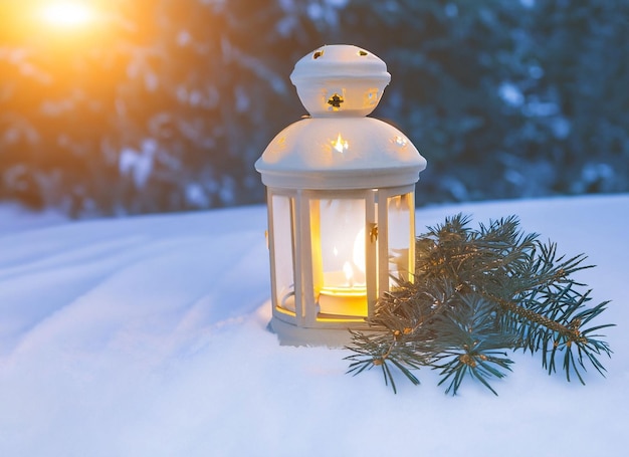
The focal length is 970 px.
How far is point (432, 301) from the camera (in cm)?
64.3
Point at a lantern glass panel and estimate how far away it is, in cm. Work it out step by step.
Pixel: (339, 256)
Edge pixels: (337, 198), (342, 314)
Apparent size = √((342 − 337)² + (314 − 198)²) = 116 px
True size ≈ 8.7 cm
Distance from the camera = focal length × true size / apparent size = 970 × 8.7 / 116 = 72.8 cm
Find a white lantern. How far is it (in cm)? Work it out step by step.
Pixel: (338, 200)
Edge pixels: (328, 345), (348, 45)
Apparent size = √((348 − 328)² + (345 − 45)²) = 301 px
True size ≈ 21.4 cm
Distance from the camera = focal length × true size / apparent size = 970 × 21.4 / 301 = 69.0 cm
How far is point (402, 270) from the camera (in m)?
0.712
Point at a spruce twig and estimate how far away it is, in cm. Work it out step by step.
Pixel: (482, 308)
Edge pixels: (352, 332), (607, 302)
Apparent size = √((607 − 352)² + (332 − 302)²) = 257 px
True size ≈ 17.1 cm
Distance from the camera = focal length × true size / apparent size = 970 × 17.1 / 257 = 64.5 cm
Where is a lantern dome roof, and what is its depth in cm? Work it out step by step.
Pixel: (340, 156)
Edge pixels: (255, 164), (420, 156)
Apparent size = √((420 − 255)² + (164 − 156)²) = 165 px
True size ≈ 11.5 cm
Distance from the camera = focal length × true size / apparent size = 970 × 11.5 / 165 = 67.6 cm
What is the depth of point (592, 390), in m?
0.613
